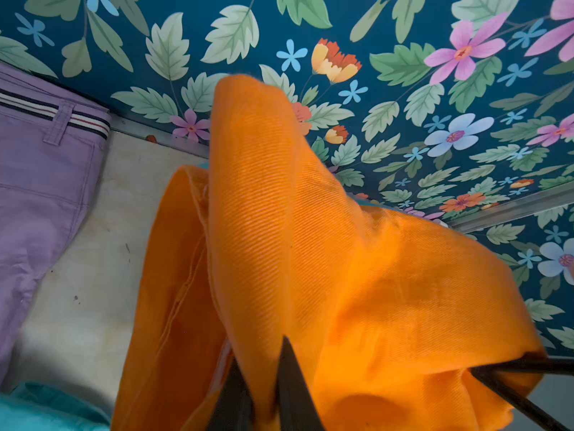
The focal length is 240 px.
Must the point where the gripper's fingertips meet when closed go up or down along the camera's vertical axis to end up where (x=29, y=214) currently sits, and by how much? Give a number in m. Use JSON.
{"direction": "up", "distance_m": 0.051}

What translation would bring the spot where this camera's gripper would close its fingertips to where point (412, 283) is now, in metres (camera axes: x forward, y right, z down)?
(0.098, 0.103, -0.001)

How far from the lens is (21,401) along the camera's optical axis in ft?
0.524

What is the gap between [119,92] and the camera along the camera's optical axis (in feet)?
0.922

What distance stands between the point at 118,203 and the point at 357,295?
0.886 feet

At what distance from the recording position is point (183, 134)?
0.347m

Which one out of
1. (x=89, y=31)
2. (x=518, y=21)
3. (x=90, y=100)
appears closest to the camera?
(x=89, y=31)

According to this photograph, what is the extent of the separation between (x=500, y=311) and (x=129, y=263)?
34.3 centimetres

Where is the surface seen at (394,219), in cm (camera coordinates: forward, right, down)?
(19.6, 8.4, 0.3)

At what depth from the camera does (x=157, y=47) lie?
24.3 cm

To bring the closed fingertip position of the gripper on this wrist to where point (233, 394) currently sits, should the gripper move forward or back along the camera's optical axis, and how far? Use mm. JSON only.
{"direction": "back", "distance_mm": 30}

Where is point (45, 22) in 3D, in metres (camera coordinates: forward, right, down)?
(0.214, -0.231, -0.172)

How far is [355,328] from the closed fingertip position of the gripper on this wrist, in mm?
90

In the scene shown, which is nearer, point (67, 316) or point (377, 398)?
point (377, 398)

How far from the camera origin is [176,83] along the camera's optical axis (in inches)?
10.99

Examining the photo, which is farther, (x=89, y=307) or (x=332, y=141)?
(x=332, y=141)

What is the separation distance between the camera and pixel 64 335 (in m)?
0.203

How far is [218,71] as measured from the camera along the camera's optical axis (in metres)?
0.272

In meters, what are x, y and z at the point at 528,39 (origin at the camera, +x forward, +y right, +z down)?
(0.274, 0.257, -0.176)

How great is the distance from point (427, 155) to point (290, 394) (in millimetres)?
465

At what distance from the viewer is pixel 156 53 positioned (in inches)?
9.74

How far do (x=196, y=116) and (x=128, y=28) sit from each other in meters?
0.112

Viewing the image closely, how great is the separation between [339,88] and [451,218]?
554mm

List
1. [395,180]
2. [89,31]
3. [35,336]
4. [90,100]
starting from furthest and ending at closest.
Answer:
[395,180] → [90,100] → [89,31] → [35,336]

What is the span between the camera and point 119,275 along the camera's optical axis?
0.240 m

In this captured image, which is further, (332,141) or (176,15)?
(332,141)

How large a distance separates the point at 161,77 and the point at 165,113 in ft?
0.166
